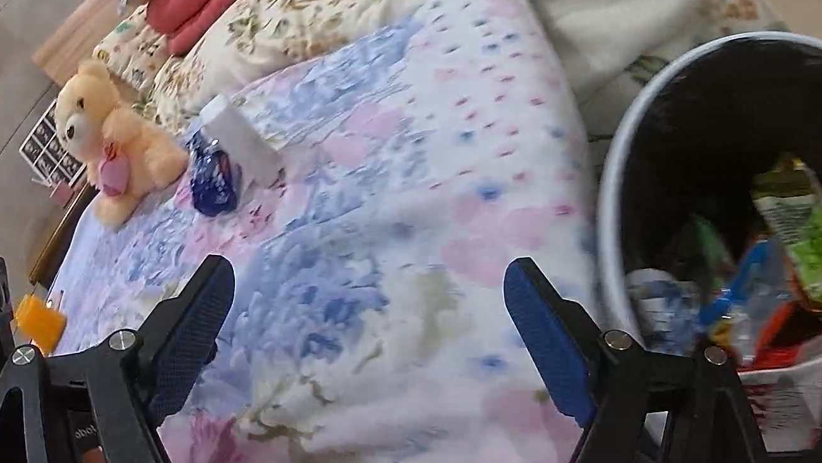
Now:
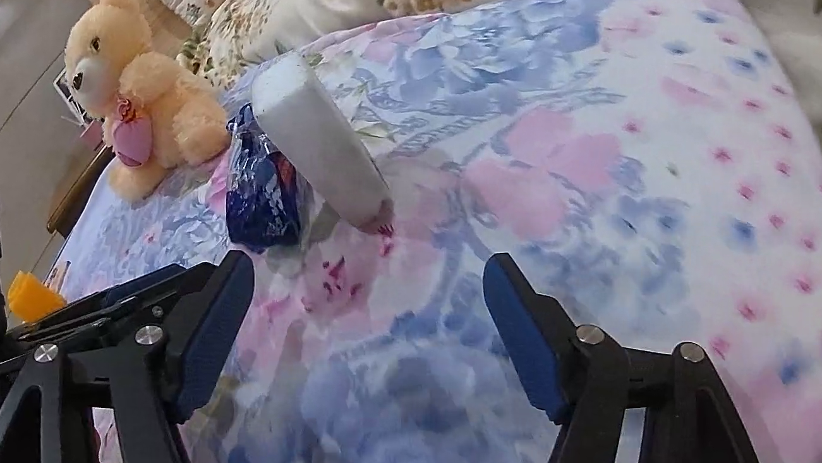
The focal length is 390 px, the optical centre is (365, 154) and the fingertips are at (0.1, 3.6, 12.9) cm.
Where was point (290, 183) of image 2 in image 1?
[228, 171]
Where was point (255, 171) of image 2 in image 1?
[206, 166]
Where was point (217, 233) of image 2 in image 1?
[185, 221]
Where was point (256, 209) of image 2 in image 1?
[208, 188]
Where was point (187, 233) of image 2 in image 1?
[164, 228]
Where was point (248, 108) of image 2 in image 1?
[199, 131]
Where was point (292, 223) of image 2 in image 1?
[231, 196]
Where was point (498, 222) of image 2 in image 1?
[337, 164]
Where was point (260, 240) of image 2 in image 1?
[213, 206]
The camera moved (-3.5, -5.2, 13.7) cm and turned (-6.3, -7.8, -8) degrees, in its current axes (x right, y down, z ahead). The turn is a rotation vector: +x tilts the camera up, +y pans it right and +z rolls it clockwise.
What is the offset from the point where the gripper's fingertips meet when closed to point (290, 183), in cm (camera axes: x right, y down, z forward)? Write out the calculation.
Match in image 1: (228, 171)
Lens distortion: small
With the camera's turn undone = (228, 171) rotated by (6.3, 7.8, 8) degrees = (287, 113)
Disparity in y = 113 - 183 = -70 px
Pixels from centre = 113 - 154 = -41 px
Depth = (focal length × move down - pixels from centre × move ahead) / disparity = (390 × (-5.2) - (-41) × 13.7) / (-70) = (-2028 - (-561.7)) / (-70) = -1466.3 / (-70) = 20.9 cm
Right of the camera = (x - centre x) × depth / focal length = (290 - 365) × 20.9 / 390 = -4.0 cm
Down from the camera = (y - centre y) × depth / focal length = (183 - 154) × 20.9 / 390 = 1.6 cm
Offset = (right, down, depth) - fingertips = (-4.0, 1.6, 20.9) - (0.1, 3.6, 12.9) = (-4.1, -2.0, 8.0) cm
Between the fingers? no
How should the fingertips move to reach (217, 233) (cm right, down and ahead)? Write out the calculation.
Match in image 1: (185, 221)
Lens distortion: significant, but it mostly cancels in the depth
With the camera's turn undone = (185, 221) rotated by (6.3, 7.8, 8) degrees = (243, 155)
Disparity in y = 155 - 233 = -78 px
Pixels from centre = 155 - 154 = 1 px
Depth = (focal length × move down - pixels from centre × move ahead) / disparity = (390 × (-5.2) - 1 × 13.7) / (-78) = (-2028 - 13.7) / (-78) = -2041.7 / (-78) = 26.2 cm
Right of the camera ≈ -10.7 cm
Down from the camera ≈ 5.7 cm
Offset = (right, down, depth) - fingertips = (-10.7, 5.7, 26.2) - (0.1, 3.6, 12.9) = (-10.8, 2.1, 13.3) cm
Between the fingers? no
